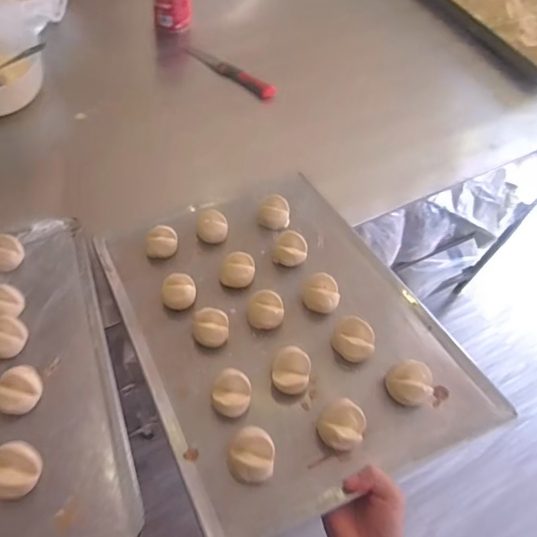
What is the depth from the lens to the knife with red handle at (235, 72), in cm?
81.0
